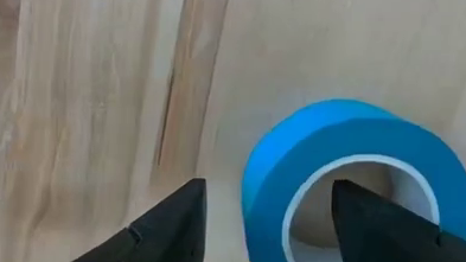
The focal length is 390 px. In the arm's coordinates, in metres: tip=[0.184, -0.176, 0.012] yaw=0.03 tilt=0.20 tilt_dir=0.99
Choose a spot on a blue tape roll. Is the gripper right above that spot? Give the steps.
Blue tape roll: pixel (266, 196)
Going straight down, the gripper lands at: (268, 201)
Gap right in the picture: about -0.002 m
Gap up in the picture: about 0.004 m
Picture right, in the arm's axes = (cos(yaw), sin(yaw)) = (cos(0.03), sin(0.03)) = (1.000, 0.030)
Picture up, in the arm's axes = (-sin(yaw), cos(yaw)) = (-0.030, 1.000)
Move = gap right * picture right + gap up * picture up = -0.002 * (1.000, 0.030) + 0.004 * (-0.030, 1.000) = (-0.002, 0.004) m
New position = tip + move = (0.184, -0.176) + (-0.002, 0.004) = (0.182, -0.172) m
Distance to move = sqrt((-0.002)^2 + 0.004^2) = 0.004 m
Lined up (within 0.02 m)? 0.004 < 0.02, so yes
